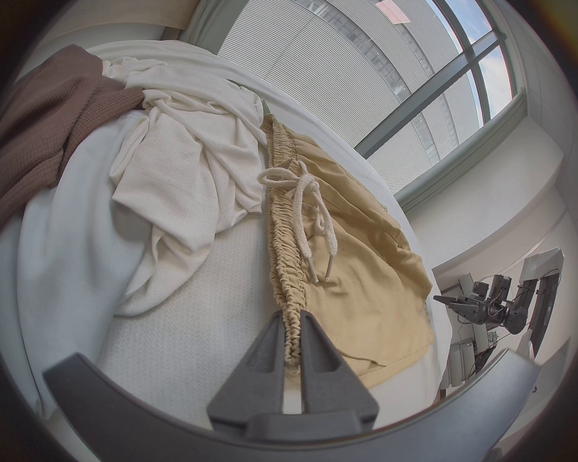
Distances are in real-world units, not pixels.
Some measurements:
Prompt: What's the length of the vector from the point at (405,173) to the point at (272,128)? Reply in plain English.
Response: Around 175.5 cm, point to point.

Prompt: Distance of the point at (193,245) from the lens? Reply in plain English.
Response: It's roughly 7.4 cm from the lens.

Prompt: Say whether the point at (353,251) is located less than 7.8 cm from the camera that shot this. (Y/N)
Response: N

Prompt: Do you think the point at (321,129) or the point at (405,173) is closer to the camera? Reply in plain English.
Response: It's the point at (321,129).

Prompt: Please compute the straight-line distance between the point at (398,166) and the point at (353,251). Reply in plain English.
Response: ~164.7 cm

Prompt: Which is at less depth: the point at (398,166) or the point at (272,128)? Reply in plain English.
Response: I'd say the point at (272,128).

